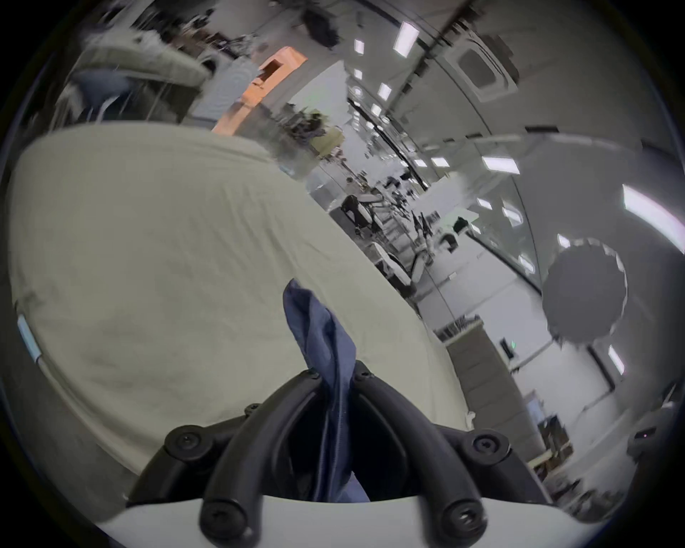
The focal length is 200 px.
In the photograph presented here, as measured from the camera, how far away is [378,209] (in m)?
5.165

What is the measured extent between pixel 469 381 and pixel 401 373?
35.05 inches

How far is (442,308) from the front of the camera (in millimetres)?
3197

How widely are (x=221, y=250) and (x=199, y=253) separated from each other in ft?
0.177

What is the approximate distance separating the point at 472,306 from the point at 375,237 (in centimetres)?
307.1

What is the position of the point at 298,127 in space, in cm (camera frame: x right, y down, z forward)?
(-153.4, -517.8, 578.0)

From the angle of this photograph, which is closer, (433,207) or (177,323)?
(177,323)

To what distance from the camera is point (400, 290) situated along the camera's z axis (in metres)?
2.841

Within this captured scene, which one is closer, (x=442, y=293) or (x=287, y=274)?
(x=287, y=274)

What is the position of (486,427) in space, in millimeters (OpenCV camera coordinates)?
(831, 881, 745)

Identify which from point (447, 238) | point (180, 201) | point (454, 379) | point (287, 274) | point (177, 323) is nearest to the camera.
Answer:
point (177, 323)

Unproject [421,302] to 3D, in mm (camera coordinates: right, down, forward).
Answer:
(1535, 527, 3736)

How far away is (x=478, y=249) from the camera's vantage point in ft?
11.120

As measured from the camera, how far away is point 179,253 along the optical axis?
0.882 feet

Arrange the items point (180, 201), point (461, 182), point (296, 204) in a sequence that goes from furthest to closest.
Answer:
point (461, 182)
point (296, 204)
point (180, 201)

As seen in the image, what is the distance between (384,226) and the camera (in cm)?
541.0

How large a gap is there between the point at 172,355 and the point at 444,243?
2.874 m

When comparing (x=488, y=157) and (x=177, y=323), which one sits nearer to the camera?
(x=177, y=323)

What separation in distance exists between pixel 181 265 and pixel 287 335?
22.8 centimetres

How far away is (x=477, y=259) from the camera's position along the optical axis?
3.244 meters

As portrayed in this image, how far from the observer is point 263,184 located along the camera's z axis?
0.733 metres

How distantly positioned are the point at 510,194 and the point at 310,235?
8.778 meters

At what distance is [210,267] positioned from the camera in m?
0.312
